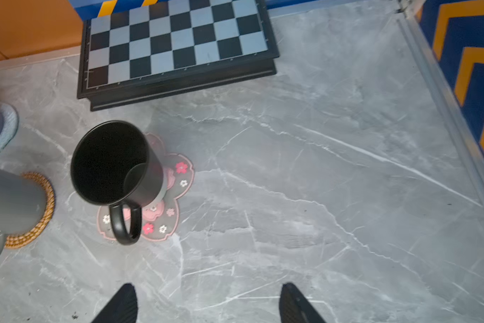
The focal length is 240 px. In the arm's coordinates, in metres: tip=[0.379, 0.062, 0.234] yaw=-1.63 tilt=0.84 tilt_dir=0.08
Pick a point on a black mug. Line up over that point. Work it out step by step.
Black mug: at (116, 168)
Going straight down, the gripper lands at: (232, 268)
Offset right in the image: about -0.149 m
Offset up in the image: about 0.119 m
Image right, in the arm's axes = (cos(yaw), sin(yaw)) = (cos(-1.63), sin(-1.63)) = (-0.059, -0.998)
Image up, in the arm's axes = (-sin(yaw), cos(yaw)) = (0.998, -0.059)
Move = offset right * image right + offset up * image up = -0.149 * (-0.059, -0.998) + 0.119 * (0.998, -0.059) = (0.128, 0.142) m
Target = tip + move = (0.379, 0.062) + (0.128, 0.142) = (0.507, 0.204) m
Distance to move = sqrt(0.128^2 + 0.142^2) = 0.191 m
Lined up already (within 0.02 m)? 0.191 >= 0.02, so no
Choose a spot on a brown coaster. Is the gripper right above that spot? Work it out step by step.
Brown coaster: at (21, 240)
Going straight down, the gripper lands at: (232, 268)
Offset right in the image: about -0.303 m
Offset up in the image: about 0.037 m
Image right, in the arm's axes = (cos(yaw), sin(yaw)) = (cos(-1.63), sin(-1.63)) = (-0.059, -0.998)
Image up, in the arm's axes = (-sin(yaw), cos(yaw)) = (0.998, -0.059)
Move = offset right * image right + offset up * image up = -0.303 * (-0.059, -0.998) + 0.037 * (0.998, -0.059) = (0.055, 0.300) m
Target = tip + move = (0.379, 0.062) + (0.055, 0.300) = (0.434, 0.362) m
Distance to move = sqrt(0.055^2 + 0.300^2) = 0.305 m
Lined up (within 0.02 m)? 0.305 >= 0.02, so no
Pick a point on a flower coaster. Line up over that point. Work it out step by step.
Flower coaster: at (162, 216)
Going straight down, the gripper lands at: (232, 268)
Offset right in the image: about -0.095 m
Offset up in the image: about 0.063 m
Image right, in the arm's axes = (cos(yaw), sin(yaw)) = (cos(-1.63), sin(-1.63)) = (-0.059, -0.998)
Image up, in the arm's axes = (-sin(yaw), cos(yaw)) = (0.998, -0.059)
Move = offset right * image right + offset up * image up = -0.095 * (-0.059, -0.998) + 0.063 * (0.998, -0.059) = (0.068, 0.091) m
Target = tip + move = (0.379, 0.062) + (0.068, 0.091) = (0.447, 0.153) m
Distance to move = sqrt(0.068^2 + 0.091^2) = 0.114 m
Lined up already (within 0.02 m)? 0.114 >= 0.02, so no
